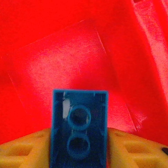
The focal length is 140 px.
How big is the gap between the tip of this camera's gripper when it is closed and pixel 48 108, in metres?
0.055

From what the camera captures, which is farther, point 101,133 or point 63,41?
point 63,41

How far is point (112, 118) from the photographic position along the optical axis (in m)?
0.136

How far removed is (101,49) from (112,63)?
0.017 metres

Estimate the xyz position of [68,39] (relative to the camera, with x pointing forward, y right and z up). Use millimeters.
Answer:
(131, -15, 43)

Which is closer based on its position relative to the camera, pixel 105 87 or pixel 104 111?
pixel 104 111

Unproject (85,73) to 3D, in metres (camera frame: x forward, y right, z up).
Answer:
(0.134, 0.001, 0.010)

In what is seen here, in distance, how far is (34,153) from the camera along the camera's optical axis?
60mm

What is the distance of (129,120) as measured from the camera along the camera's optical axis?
13.7 centimetres

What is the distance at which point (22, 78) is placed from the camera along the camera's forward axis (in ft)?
0.441

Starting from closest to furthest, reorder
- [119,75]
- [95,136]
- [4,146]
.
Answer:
[4,146]
[95,136]
[119,75]

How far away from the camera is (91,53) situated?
0.432ft

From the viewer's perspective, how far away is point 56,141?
8.0 cm

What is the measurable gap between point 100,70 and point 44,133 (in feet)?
0.257

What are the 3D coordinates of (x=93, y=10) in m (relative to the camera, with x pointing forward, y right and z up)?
(0.118, 0.008, 0.063)

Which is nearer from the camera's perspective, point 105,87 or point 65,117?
point 65,117

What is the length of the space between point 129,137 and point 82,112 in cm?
3.0

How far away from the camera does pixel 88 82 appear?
0.441 feet

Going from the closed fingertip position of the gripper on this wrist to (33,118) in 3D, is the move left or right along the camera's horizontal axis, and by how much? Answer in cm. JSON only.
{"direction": "left", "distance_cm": 4.8}

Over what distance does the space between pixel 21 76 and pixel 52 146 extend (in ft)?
0.273

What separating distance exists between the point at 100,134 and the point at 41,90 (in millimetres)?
76

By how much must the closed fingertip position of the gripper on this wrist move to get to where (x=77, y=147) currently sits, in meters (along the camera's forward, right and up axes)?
(-0.012, -0.001, -0.003)

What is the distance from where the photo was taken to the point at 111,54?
0.128m

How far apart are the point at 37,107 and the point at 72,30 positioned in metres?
0.083

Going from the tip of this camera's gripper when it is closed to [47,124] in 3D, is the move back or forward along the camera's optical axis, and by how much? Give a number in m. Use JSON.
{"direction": "forward", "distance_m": 0.045}

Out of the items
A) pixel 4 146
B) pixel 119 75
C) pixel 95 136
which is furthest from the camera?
pixel 119 75

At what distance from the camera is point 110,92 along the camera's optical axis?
0.441ft
